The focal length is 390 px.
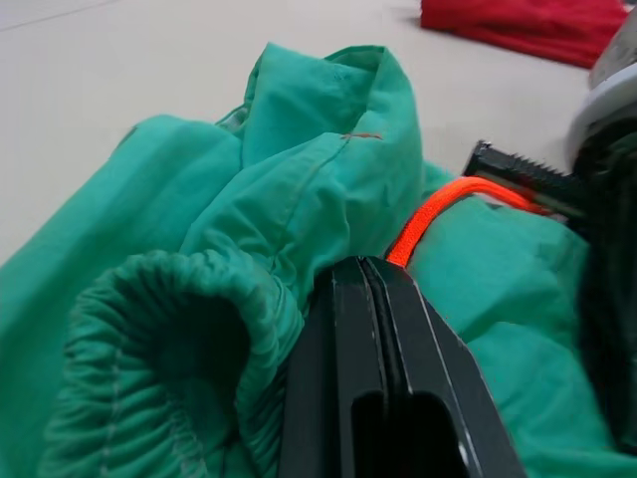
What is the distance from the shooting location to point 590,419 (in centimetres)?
8.3

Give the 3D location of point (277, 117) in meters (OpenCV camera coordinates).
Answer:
(-0.012, -0.035, 0.114)

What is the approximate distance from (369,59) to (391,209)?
0.191 ft

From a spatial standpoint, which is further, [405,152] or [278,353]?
[405,152]

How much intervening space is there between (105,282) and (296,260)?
1.34 inches

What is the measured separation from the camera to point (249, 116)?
0.379 ft

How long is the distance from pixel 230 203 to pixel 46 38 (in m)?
0.219

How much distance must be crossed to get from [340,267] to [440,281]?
32 millimetres

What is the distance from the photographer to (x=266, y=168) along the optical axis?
0.088 m

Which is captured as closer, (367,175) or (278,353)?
(278,353)

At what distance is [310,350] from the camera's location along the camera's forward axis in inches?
2.43

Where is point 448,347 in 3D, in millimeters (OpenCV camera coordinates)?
(21, 17, 63)

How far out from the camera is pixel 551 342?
9.3 cm

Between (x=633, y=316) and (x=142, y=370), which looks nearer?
(x=142, y=370)

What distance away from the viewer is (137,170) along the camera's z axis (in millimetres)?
86

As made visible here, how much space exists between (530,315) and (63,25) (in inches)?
11.24

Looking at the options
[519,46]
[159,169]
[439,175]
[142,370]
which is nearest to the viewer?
[142,370]

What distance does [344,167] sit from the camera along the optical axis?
8.7 centimetres

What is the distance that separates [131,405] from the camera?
6.0cm

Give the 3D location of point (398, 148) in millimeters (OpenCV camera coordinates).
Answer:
(20, -22, 98)

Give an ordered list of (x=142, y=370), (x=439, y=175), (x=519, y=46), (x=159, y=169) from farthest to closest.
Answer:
(x=519, y=46), (x=439, y=175), (x=159, y=169), (x=142, y=370)

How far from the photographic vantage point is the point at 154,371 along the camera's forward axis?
64 mm
